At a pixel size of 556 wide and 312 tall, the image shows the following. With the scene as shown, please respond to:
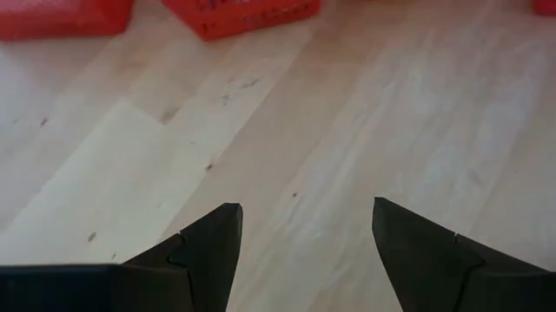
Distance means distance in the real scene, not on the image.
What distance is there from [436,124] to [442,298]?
13.0 centimetres

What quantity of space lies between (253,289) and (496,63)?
20.4 centimetres

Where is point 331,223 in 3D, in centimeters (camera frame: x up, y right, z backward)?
(-3.7, 2.9, -16.0)

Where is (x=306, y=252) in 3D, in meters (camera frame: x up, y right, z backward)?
(-0.053, 0.015, -0.157)

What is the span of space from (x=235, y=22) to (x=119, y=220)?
151mm

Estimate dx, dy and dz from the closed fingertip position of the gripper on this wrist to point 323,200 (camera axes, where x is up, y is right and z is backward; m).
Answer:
(-0.006, 0.015, -0.055)

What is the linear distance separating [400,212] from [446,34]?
159 mm

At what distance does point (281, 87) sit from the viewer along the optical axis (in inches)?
7.53

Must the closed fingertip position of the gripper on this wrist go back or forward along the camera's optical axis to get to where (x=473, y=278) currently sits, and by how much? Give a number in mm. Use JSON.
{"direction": "back", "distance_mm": 53}

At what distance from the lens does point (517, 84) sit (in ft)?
0.563

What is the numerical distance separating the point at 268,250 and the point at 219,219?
0.275ft

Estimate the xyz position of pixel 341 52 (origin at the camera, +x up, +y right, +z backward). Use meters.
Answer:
(0.074, 0.043, -0.194)

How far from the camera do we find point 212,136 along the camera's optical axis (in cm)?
18.7

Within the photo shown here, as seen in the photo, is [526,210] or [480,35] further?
[480,35]

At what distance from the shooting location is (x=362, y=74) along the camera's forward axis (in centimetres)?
18.7

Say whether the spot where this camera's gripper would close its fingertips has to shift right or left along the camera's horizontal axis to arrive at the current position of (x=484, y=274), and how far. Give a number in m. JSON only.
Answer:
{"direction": "right", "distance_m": 0.030}

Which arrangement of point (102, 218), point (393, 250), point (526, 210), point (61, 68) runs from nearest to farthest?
point (393, 250)
point (526, 210)
point (102, 218)
point (61, 68)

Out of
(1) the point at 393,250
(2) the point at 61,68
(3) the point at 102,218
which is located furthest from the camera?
(2) the point at 61,68

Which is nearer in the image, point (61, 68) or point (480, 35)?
point (480, 35)

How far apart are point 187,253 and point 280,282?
0.340 feet

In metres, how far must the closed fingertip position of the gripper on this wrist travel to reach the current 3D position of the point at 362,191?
0.066

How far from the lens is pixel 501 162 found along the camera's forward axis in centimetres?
15.9

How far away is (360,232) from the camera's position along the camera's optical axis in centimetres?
15.7

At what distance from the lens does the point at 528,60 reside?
0.175 meters

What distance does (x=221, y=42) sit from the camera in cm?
20.9

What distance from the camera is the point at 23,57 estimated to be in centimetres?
23.1
